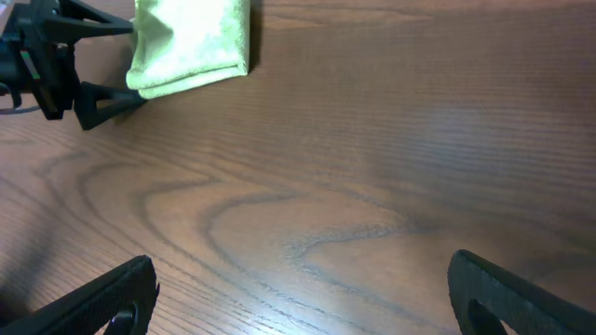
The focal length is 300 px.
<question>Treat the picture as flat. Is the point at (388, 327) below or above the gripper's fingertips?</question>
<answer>Below.</answer>
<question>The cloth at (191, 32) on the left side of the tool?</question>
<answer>Yes.</answer>
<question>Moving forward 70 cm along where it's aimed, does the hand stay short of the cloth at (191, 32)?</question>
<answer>No.</answer>
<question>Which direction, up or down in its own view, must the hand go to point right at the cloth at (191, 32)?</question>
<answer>Up.</answer>
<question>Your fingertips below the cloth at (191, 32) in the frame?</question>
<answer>Yes.</answer>
